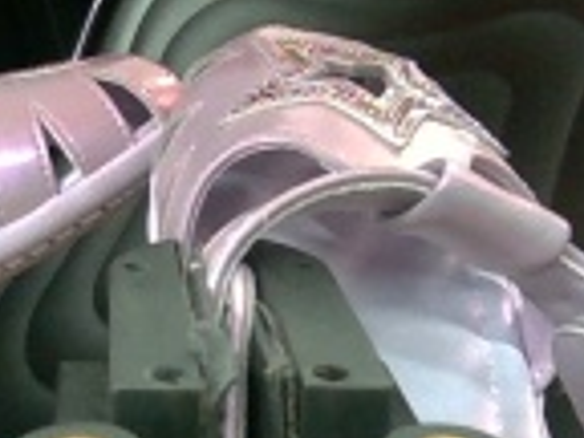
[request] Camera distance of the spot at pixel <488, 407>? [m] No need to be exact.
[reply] 0.12 m.
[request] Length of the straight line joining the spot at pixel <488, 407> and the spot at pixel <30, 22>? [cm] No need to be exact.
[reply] 144 cm.
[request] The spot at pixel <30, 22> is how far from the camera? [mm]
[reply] 1441 mm.
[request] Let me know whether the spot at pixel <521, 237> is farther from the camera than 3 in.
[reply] Yep.
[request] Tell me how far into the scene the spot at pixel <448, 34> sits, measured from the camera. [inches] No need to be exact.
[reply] 12 in.
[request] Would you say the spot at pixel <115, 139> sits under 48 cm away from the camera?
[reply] Yep.
